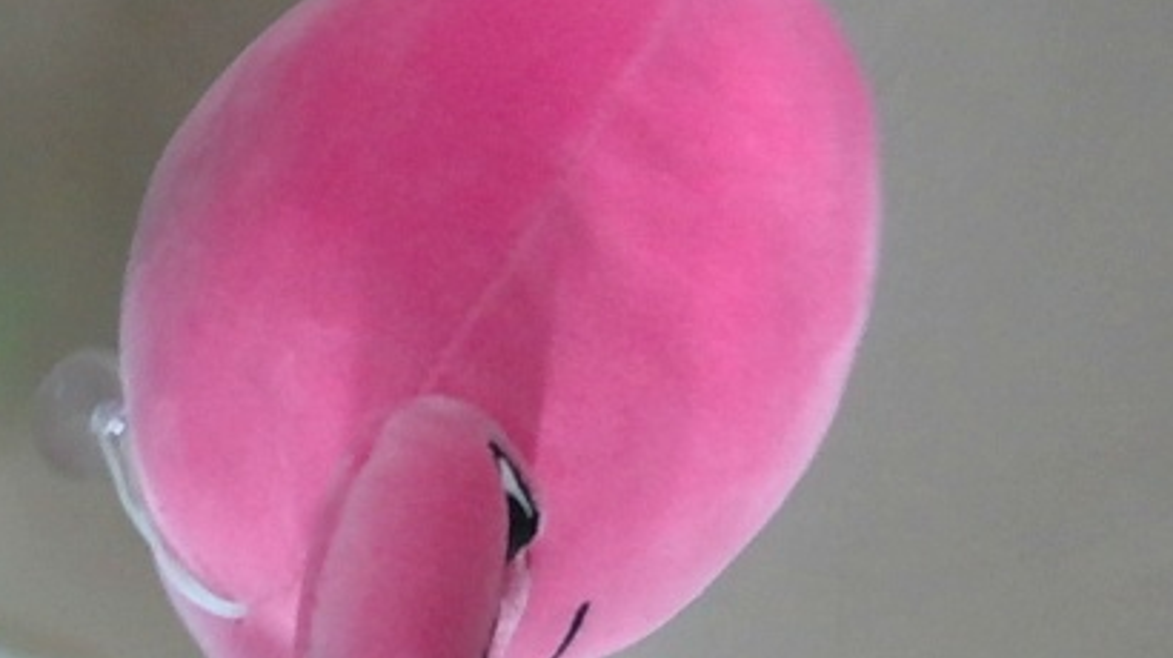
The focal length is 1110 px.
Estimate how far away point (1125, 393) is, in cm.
52.4
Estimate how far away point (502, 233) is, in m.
0.17
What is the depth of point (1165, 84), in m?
0.44
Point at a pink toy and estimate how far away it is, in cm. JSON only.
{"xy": [510, 236], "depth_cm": 17.2}
